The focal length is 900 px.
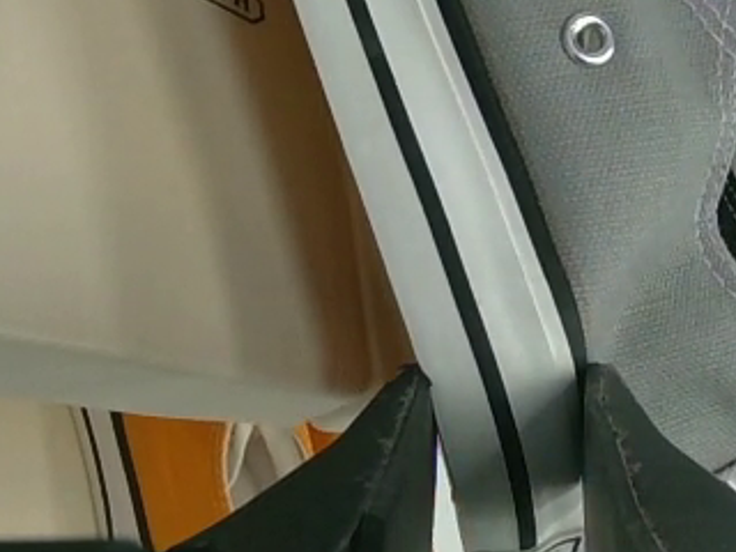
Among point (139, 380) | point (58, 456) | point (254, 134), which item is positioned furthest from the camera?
point (58, 456)

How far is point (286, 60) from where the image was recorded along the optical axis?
203 mm

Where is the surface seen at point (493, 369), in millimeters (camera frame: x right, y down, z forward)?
(19, 14, 135)

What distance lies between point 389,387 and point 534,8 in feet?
0.197

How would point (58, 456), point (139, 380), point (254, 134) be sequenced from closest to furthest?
point (139, 380) < point (254, 134) < point (58, 456)

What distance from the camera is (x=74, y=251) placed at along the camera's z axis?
0.144 meters

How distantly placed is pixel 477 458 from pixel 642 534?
62mm

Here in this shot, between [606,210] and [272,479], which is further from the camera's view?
[272,479]

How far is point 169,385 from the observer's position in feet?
0.513

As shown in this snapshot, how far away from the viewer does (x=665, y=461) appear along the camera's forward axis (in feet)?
0.314

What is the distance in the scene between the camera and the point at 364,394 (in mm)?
184

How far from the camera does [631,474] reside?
0.302 ft

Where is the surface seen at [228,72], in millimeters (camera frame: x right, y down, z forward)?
(-28, -41, 187)

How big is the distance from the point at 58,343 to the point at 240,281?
39 millimetres

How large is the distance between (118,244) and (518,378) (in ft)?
0.221

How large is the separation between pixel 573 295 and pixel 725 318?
0.028 m

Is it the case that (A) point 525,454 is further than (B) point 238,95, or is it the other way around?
(B) point 238,95

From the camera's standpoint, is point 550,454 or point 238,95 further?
point 238,95

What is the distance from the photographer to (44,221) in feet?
0.465

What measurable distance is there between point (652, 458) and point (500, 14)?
69 mm

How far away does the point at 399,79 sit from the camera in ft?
0.421

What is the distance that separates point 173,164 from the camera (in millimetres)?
167

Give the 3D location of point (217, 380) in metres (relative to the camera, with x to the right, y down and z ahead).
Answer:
(-0.025, 0.018, 0.158)
